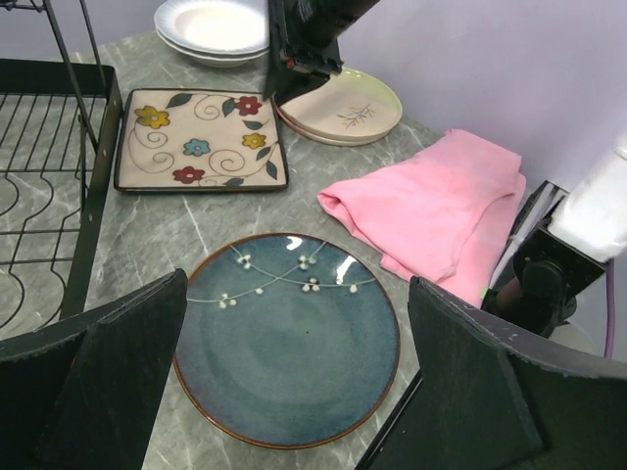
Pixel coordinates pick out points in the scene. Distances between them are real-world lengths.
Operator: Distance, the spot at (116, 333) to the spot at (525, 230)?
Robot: 56.5 cm.
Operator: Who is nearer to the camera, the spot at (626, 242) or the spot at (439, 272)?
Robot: The spot at (626, 242).
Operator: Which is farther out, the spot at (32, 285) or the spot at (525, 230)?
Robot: The spot at (525, 230).
